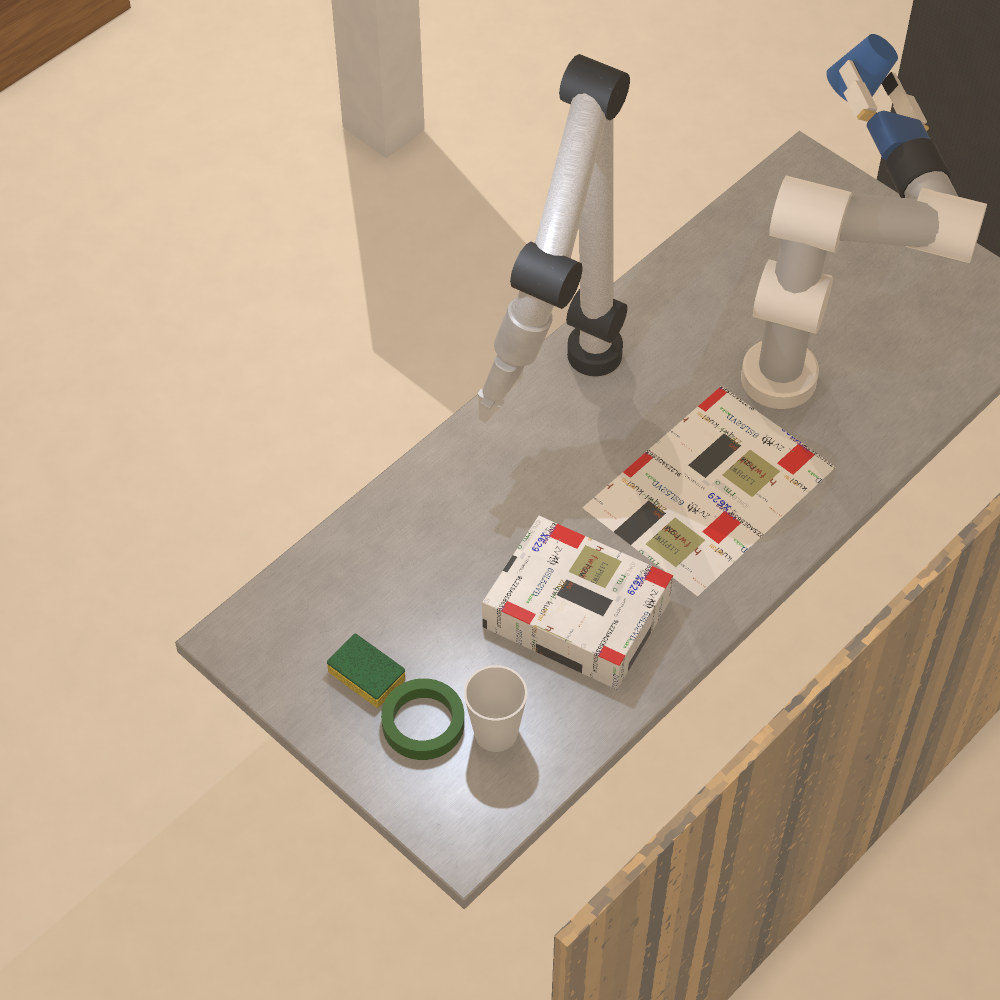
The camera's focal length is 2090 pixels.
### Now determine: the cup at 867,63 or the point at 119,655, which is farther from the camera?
The point at 119,655

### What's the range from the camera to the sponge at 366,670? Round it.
2.7 metres

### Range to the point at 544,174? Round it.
4.2 metres

